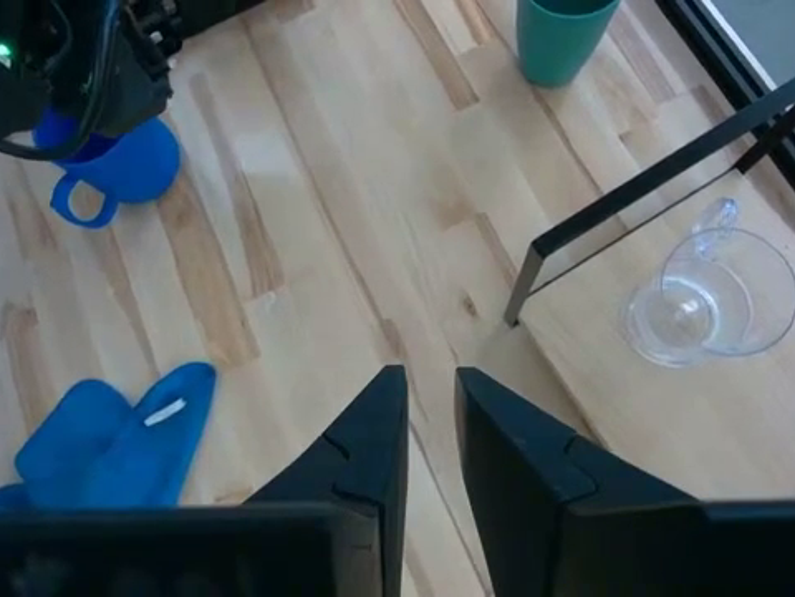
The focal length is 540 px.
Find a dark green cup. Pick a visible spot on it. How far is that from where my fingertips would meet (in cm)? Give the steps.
Where the fingertips would meet: pixel (444, 388), depth: about 10.9 cm
Dark green cup: pixel (562, 25), depth: about 38.8 cm
Forward = object depth - fingertip depth = 38.8 - 10.9 = 27.9 cm
Right of the fingertips: about 11.3 cm
Down from the fingertips: about -21.5 cm
Total distance = sqrt(forward^2 + right^2 + down^2) = sqrt(27.9^2 + 11.3^2 + (-21.5)^2) = 37.0 cm
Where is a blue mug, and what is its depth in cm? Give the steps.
Pixel: (126, 165)
Opposite edges: (50, 205), (175, 140)
Apparent size = sqrt((175 - 50)^2 + (205 - 140)^2) = 141 px
Actual size: about 11.5 cm
Depth = focal length * actual size / apparent size = 540 * 11.5 / 141 = 44.0 cm
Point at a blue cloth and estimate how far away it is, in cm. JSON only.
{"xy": [98, 461], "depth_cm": 42.0}
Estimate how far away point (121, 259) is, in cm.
48.7
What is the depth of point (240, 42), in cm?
52.9
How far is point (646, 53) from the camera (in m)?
0.476
